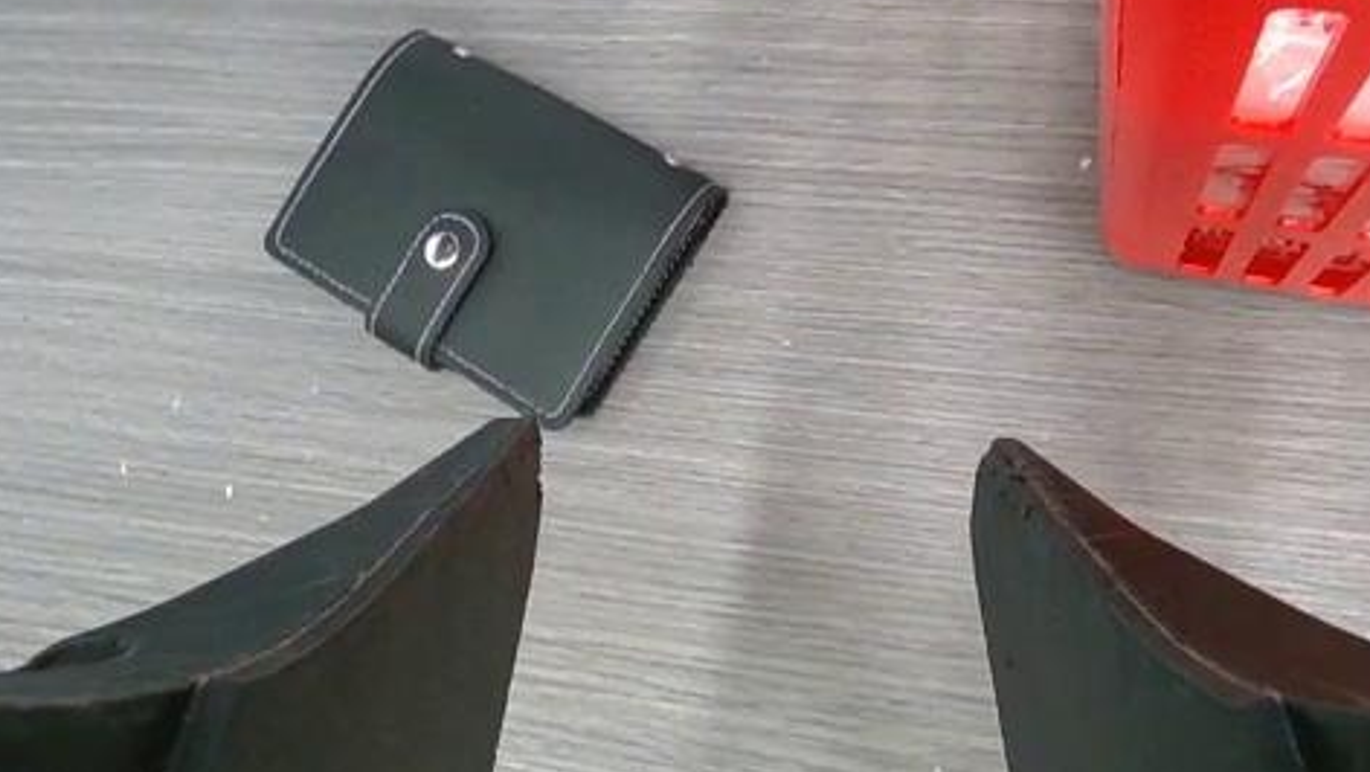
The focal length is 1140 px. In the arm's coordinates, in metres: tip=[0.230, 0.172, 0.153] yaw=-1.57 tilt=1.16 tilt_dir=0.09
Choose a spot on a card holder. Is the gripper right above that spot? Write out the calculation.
Card holder: at (506, 236)
Where the gripper would land: (869, 551)
Error right in the picture: about -0.092 m
Error up in the picture: about 0.080 m
Picture right, in the arm's axes = (cos(yaw), sin(yaw)) = (cos(-1.57), sin(-1.57)) = (0.001, -1.000)
Picture up, in the arm's axes = (-sin(yaw), cos(yaw)) = (1.000, 0.001)
Move = error right * picture right + error up * picture up = -0.092 * (0.001, -1.000) + 0.080 * (1.000, 0.001) = (0.080, 0.092) m
Target = tip + move = (0.230, 0.172) + (0.080, 0.092) = (0.310, 0.264) m
Length of the move = sqrt(0.080^2 + 0.092^2) = 0.122 m
Lined up (within 0.02 m)? 0.122 >= 0.02, so no
